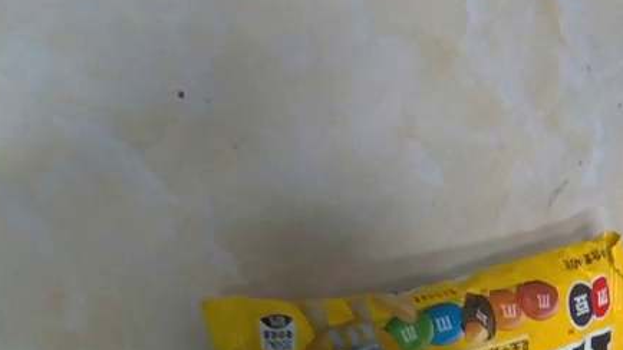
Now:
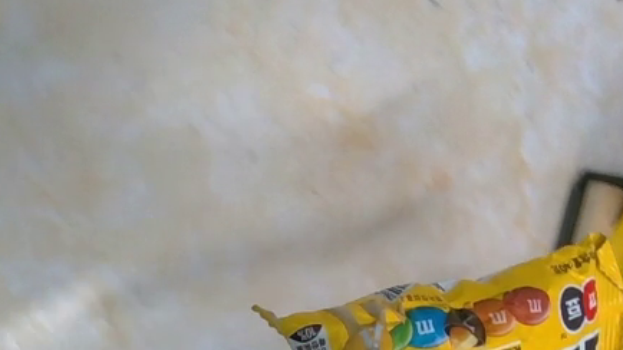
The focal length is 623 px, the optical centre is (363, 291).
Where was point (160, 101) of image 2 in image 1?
hidden
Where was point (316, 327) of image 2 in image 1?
moved
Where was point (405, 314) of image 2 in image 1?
moved
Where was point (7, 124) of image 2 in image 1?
out of view
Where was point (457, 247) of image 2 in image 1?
out of view
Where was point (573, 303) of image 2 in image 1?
moved
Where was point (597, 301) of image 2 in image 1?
moved
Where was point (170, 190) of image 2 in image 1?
out of view
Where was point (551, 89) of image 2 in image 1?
out of view
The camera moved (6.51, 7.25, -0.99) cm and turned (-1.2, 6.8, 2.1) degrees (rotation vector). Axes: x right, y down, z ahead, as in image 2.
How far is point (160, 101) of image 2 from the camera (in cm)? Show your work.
In image 1: hidden, so can't triangulate
Estimated depth ≈ 19.4 cm
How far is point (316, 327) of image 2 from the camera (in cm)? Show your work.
In image 1: it moved, so can't triangulate
Estimated depth ≈ 14.0 cm
